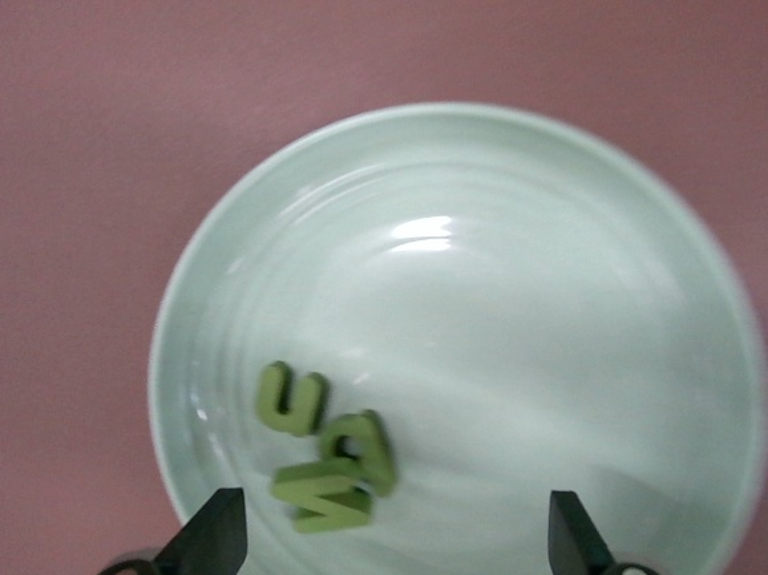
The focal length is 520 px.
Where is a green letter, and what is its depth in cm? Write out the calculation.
Location: (296, 418)
Edge pixels: (259, 389), (321, 410)
Size in pixels = sqrt((321 - 259)^2 + (410 - 389)^2) = 65 px
Real size ≈ 2.4 cm
Distance from the camera = focal length * real size / size in pixels = 520 * 2.4 / 65 = 19.2 cm
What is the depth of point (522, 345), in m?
0.182
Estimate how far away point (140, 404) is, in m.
0.209
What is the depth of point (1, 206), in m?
0.203
